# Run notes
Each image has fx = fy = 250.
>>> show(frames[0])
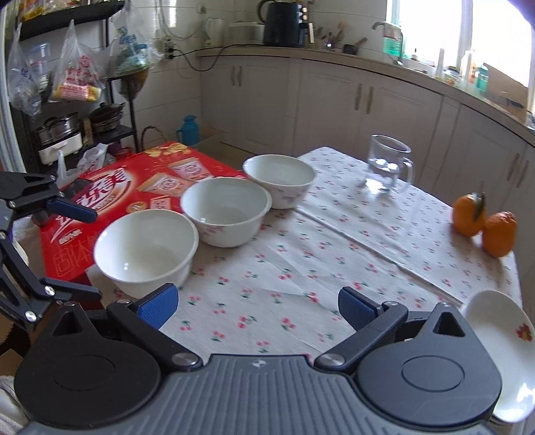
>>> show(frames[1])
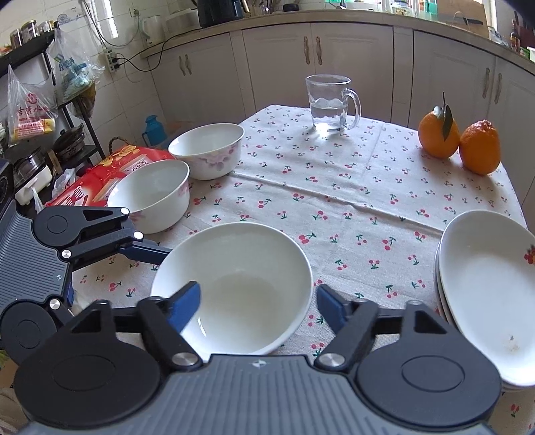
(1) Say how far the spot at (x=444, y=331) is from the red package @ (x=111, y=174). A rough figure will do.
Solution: 62 cm
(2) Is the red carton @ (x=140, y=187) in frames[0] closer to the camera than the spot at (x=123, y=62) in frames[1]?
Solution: yes
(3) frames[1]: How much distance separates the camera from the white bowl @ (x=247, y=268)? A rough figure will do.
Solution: 18 cm
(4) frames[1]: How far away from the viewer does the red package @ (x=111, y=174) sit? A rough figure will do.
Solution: 49 cm
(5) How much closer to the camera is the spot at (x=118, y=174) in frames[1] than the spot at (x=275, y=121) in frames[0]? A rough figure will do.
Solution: 92 cm
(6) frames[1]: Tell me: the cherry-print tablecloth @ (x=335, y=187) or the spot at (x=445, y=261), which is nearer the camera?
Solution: the spot at (x=445, y=261)
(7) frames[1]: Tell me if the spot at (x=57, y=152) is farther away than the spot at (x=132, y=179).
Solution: yes
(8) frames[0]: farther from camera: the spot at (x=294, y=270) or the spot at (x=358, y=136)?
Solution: the spot at (x=358, y=136)
